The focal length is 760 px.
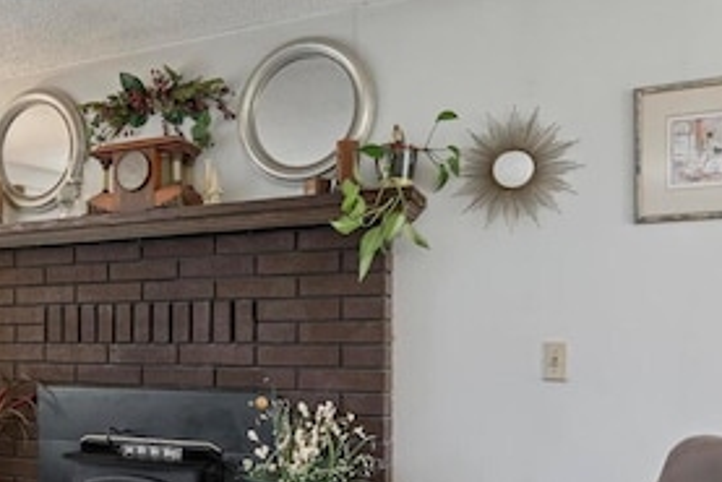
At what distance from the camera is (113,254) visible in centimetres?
290

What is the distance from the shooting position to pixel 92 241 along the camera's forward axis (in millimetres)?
2879

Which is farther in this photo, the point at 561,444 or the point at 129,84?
the point at 129,84

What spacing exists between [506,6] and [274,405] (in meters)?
1.51

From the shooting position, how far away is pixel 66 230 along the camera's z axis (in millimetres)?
2798

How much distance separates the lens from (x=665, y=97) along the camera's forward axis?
2.48 meters

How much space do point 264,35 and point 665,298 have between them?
163cm

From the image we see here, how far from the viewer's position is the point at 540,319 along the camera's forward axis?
250 centimetres

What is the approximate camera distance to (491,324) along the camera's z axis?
99.9 inches

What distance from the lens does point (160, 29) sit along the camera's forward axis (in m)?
2.89

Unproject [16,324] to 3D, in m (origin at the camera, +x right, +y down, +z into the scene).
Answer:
(-1.45, 0.35, 3.01)

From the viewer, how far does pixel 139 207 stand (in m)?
2.77

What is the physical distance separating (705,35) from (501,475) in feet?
4.70

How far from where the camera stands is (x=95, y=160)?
302 centimetres

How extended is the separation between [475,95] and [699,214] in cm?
77

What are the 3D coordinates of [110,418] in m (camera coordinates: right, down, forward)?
(-0.98, 0.69, 2.80)

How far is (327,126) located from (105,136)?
959mm

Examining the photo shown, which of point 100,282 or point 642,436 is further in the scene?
point 100,282

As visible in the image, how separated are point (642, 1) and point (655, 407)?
1.22 meters

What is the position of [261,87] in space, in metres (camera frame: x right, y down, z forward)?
(-0.38, -0.55, 2.87)
